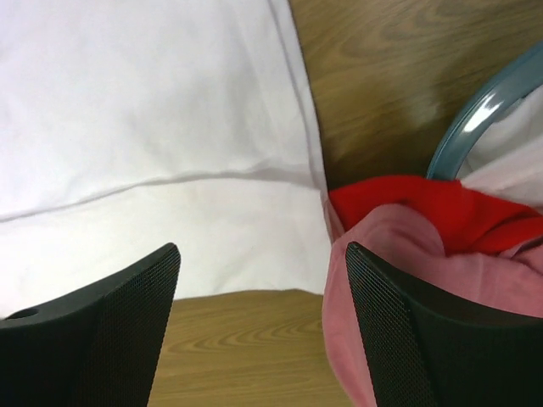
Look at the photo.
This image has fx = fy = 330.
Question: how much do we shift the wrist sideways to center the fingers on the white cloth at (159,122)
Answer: Looks like 0.071 m to the left.

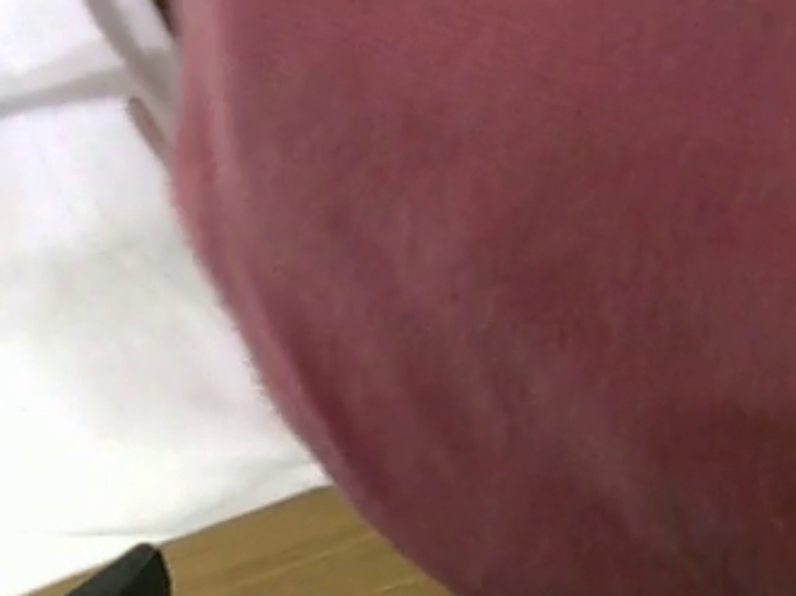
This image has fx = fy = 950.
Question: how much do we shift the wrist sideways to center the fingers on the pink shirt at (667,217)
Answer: Looks like 0.033 m to the right.

